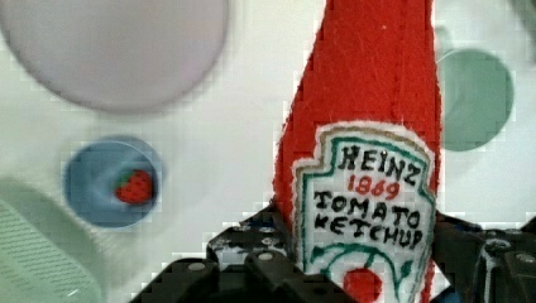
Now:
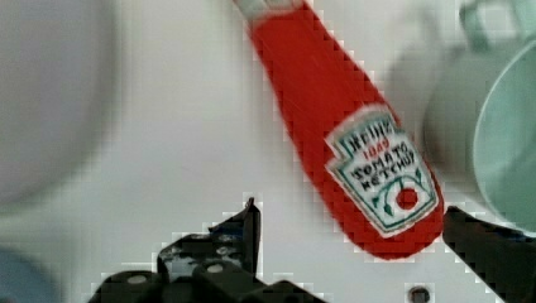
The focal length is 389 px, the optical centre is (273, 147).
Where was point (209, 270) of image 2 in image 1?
on the gripper
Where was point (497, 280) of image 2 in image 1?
on the gripper
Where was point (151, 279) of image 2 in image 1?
on the gripper
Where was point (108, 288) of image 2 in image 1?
on the gripper
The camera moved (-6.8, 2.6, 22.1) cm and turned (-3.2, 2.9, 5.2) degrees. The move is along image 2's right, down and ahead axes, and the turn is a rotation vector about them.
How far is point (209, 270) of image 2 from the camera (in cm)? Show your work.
Same point in image 1: it moves with the camera, so can't triangulate
Estimated depth ≈ 10.1 cm
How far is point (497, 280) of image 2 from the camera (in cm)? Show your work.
Same point in image 1: it moves with the camera, so can't triangulate
Estimated depth ≈ 13.1 cm
